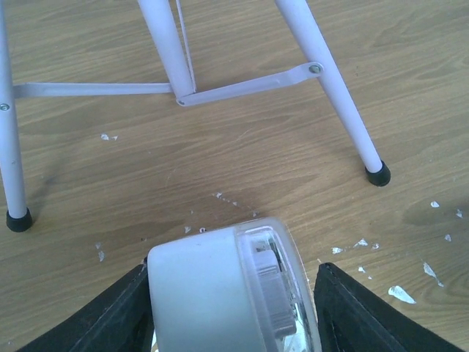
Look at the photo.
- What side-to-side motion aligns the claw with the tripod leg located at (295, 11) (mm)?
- right by 31 mm
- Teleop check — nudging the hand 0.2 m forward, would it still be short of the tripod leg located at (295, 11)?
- nope
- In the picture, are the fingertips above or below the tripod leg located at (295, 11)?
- below
